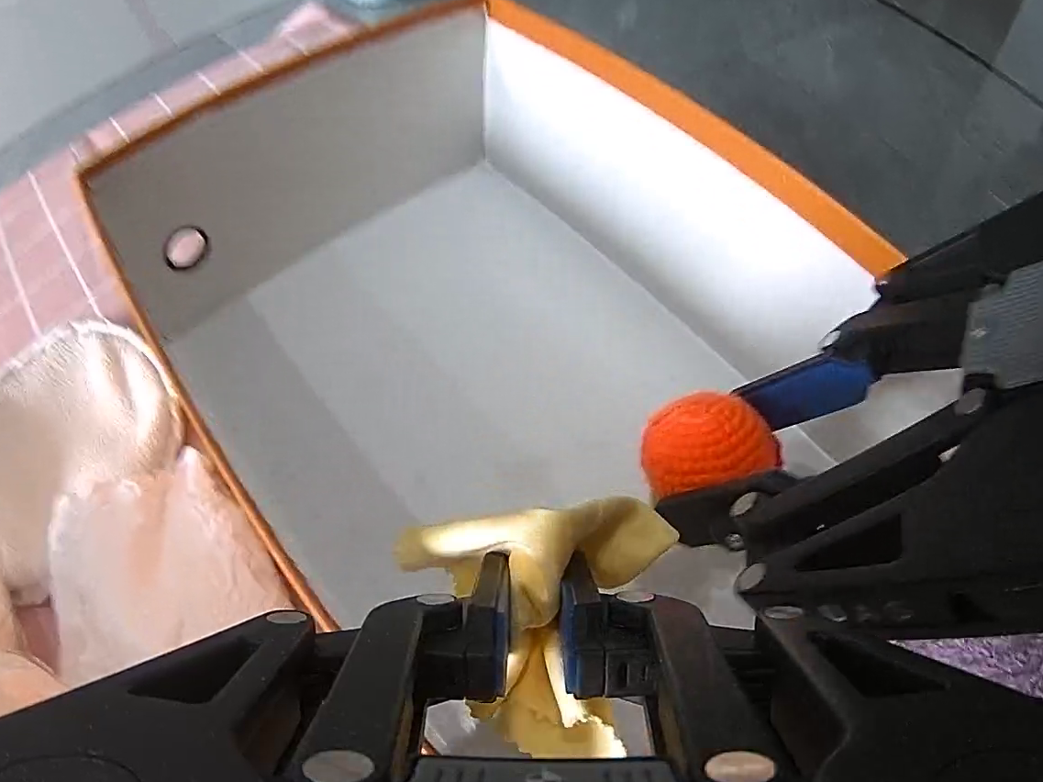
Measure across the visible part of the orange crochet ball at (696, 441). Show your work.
Physical size ≈ 4.0 cm
Edges: (642, 456), (765, 423)
Size in the image = √((765 − 642)² + (456 − 423)²) = 127 px
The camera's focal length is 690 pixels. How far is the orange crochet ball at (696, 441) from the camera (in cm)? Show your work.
Depth = focal length × physical size / size in the image = 690 × 4.0 / 127 = 21.7 cm
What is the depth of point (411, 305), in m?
0.310
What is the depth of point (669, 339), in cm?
31.0
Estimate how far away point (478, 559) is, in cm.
13.6
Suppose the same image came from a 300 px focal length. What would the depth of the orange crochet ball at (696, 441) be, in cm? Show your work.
Depth = focal length × physical size / size in the image = 300 × 4.0 / 127 = 9.4 cm
